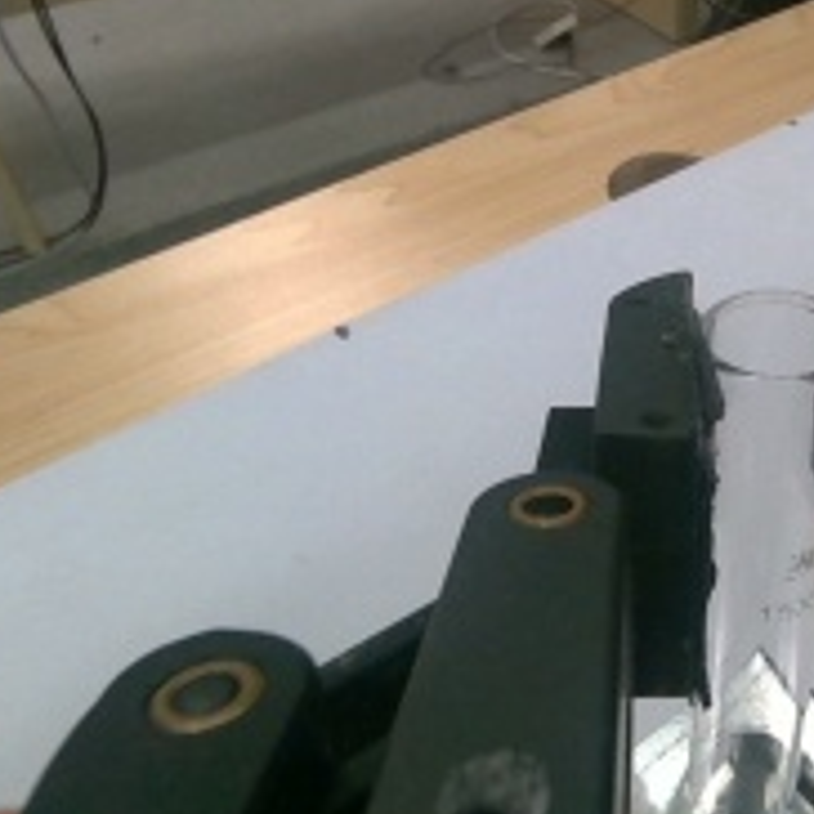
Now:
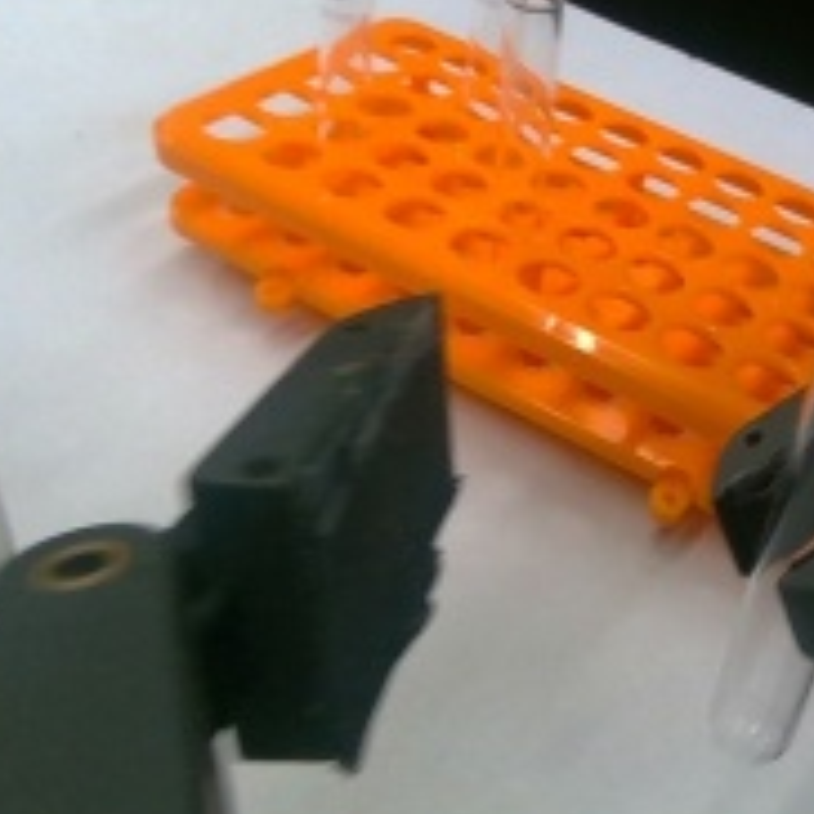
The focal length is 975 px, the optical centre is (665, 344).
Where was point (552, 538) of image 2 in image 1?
out of view
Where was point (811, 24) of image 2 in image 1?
out of view
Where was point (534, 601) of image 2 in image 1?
out of view
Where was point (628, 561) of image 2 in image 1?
out of view
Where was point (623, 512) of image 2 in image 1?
out of view
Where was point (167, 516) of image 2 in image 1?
out of view
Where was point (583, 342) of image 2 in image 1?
out of view
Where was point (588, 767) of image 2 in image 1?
out of view
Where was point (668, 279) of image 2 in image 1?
out of view
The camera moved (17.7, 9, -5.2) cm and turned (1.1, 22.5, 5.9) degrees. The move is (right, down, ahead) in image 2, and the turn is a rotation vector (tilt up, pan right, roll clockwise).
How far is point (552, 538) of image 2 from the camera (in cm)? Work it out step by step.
In image 1: out of view, so can't triangulate
Depth ≈ 26.4 cm
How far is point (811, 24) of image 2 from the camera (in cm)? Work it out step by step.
In image 1: out of view, so can't triangulate
Depth ≈ 110.9 cm
